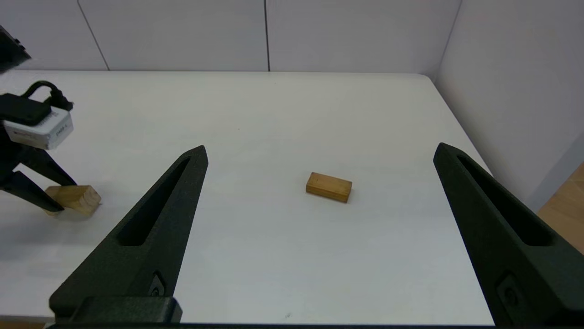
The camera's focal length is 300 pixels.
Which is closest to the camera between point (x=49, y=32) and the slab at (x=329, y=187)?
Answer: That would be the slab at (x=329, y=187).
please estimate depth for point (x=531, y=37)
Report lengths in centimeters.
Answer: Estimated at 38.2 centimeters.
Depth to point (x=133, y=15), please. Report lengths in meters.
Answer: Point (x=133, y=15) sits about 0.590 meters away.
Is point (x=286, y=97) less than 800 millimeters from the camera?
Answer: yes
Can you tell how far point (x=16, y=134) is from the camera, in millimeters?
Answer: Somewhere near 281 millimeters.
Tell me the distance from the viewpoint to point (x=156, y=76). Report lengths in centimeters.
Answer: The camera is 65.9 centimeters from point (x=156, y=76).
